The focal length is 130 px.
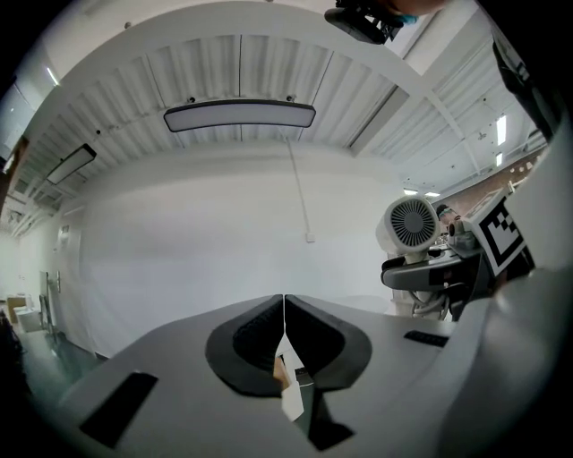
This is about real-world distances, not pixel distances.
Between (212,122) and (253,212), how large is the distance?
92.2 cm

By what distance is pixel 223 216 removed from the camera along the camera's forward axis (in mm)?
1262

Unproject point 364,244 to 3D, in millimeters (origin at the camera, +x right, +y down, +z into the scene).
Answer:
(913, 179, 1446)

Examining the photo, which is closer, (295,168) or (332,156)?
(295,168)

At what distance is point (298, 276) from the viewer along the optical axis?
3.999ft

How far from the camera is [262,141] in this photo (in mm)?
1635

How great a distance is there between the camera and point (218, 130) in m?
1.365

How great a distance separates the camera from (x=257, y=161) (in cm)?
151.8

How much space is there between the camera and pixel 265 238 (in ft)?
4.173

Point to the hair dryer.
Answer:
[412,227]

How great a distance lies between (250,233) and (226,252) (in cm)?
28.3

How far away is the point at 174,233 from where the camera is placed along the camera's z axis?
1.123 metres

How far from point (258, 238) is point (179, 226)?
2.686 feet

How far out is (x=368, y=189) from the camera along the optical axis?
1722mm

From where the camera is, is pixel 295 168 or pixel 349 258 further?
pixel 295 168

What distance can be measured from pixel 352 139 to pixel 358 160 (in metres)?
0.369

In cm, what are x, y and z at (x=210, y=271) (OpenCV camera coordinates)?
(-67.9, 38.0, 109.8)
